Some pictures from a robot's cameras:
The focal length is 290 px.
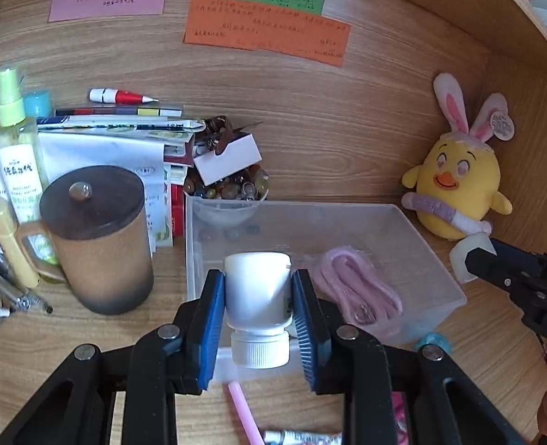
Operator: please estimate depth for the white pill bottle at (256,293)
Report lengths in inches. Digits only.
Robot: 4.4
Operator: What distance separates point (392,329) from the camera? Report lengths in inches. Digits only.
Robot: 8.2
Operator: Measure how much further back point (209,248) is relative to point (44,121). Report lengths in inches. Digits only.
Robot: 4.7
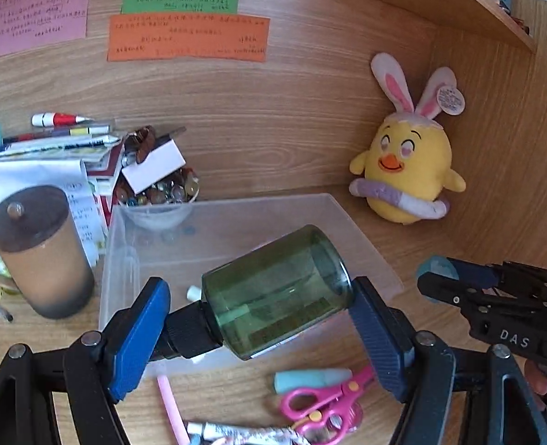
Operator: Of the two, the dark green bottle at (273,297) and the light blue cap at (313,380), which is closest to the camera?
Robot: dark green bottle
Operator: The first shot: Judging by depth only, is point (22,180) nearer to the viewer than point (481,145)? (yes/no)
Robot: yes
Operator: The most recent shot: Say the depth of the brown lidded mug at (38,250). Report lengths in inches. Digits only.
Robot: 6.7
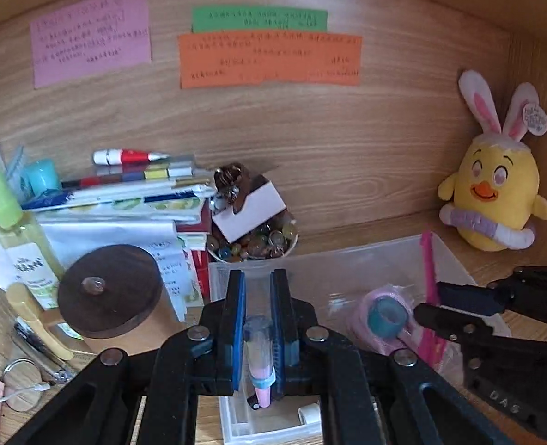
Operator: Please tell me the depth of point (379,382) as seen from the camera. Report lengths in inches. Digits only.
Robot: 2.6
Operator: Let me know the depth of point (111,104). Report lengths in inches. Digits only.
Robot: 10.0
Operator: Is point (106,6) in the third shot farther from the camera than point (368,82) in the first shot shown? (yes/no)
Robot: no
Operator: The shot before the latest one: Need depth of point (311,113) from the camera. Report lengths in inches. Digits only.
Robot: 16.4
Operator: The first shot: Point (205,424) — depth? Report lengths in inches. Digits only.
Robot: 6.9
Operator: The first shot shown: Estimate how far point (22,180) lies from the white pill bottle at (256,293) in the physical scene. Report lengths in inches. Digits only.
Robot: 7.9
